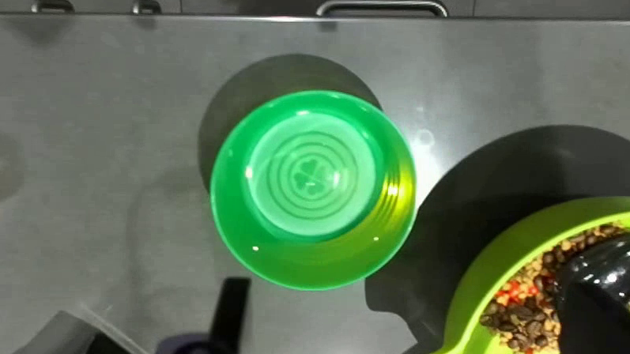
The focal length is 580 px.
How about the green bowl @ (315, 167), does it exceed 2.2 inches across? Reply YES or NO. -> YES
